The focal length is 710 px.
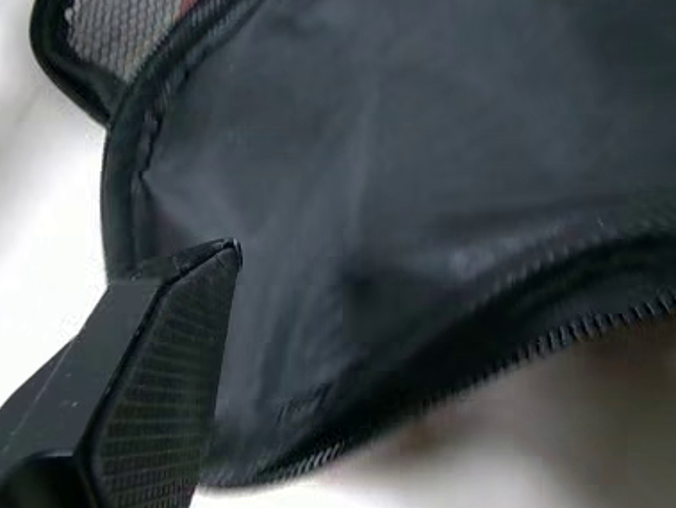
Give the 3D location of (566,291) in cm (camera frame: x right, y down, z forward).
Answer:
(2.8, 0.5, 8.4)

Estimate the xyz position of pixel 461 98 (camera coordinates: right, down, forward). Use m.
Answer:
(0.022, -0.027, 0.121)

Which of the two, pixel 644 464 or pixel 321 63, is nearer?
pixel 644 464

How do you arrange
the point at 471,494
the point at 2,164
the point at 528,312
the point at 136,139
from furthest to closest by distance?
the point at 2,164
the point at 136,139
the point at 471,494
the point at 528,312

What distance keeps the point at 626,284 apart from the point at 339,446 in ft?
0.156

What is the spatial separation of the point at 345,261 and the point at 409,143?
23 mm

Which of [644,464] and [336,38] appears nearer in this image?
[644,464]

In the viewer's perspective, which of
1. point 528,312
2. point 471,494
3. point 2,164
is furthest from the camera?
point 2,164

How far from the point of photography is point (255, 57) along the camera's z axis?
0.161m

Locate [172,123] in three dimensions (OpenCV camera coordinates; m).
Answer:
(-0.040, -0.031, 0.170)

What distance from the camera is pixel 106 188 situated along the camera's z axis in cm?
16.9

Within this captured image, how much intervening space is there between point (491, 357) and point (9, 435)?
55mm

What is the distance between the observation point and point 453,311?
0.093 meters

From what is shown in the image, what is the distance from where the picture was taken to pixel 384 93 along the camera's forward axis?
0.424ft

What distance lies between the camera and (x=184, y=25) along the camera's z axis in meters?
0.170

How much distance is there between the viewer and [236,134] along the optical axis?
157 mm

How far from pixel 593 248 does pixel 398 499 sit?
60 mm

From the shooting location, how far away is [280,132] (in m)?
0.148

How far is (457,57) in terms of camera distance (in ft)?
0.417

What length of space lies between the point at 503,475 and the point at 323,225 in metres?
0.050

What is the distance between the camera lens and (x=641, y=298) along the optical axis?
8.1 cm
